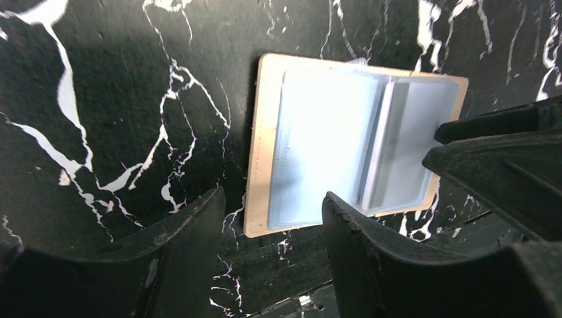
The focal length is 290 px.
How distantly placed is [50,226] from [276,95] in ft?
0.416

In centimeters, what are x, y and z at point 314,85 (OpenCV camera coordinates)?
(2.1, -4.2, 15.6)

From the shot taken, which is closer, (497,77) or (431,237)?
(497,77)

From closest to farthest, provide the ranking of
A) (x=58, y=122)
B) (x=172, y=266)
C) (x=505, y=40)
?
1. (x=172, y=266)
2. (x=58, y=122)
3. (x=505, y=40)

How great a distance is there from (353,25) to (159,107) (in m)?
0.111

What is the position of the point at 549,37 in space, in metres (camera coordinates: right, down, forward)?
(0.212, -0.097, 0.221)

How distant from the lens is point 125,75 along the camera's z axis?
12.4cm

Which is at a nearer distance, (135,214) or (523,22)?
(135,214)

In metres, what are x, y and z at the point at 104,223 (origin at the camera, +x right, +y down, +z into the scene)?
(-0.087, 0.031, 0.144)

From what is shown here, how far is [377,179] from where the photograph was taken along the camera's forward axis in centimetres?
19.8

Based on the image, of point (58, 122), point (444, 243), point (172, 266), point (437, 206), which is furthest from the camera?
point (444, 243)

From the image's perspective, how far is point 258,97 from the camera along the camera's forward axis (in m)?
0.147

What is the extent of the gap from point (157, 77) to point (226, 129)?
1.60 inches

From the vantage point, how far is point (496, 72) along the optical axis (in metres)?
0.213

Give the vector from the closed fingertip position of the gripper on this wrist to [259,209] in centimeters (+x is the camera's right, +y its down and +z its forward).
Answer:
(-0.7, 1.1, 2.3)

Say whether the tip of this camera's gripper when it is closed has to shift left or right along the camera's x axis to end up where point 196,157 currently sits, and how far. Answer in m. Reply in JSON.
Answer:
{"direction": "left", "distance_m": 0.039}

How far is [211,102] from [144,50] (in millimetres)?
37

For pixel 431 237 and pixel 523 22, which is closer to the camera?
pixel 523 22

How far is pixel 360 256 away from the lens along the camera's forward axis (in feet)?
0.263

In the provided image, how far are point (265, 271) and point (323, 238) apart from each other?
47mm

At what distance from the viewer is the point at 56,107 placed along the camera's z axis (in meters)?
0.118

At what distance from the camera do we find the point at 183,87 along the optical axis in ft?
0.441

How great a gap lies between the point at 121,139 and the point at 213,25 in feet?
0.221

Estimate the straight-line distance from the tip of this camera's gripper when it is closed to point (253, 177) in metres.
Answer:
0.019

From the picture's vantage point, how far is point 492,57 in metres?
0.206

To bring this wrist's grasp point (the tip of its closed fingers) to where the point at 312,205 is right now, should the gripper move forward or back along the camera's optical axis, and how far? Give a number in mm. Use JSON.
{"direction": "forward", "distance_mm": 36}

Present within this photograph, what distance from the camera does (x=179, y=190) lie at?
0.501 feet
